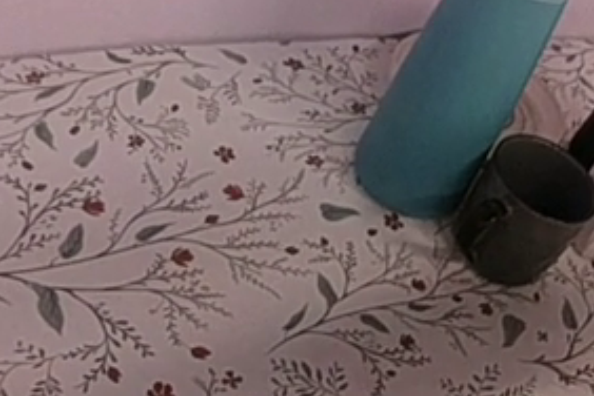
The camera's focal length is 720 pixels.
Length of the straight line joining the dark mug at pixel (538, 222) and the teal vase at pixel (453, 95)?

10.6 centimeters

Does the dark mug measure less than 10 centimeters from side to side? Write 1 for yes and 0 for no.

1

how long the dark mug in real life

11.7 centimeters

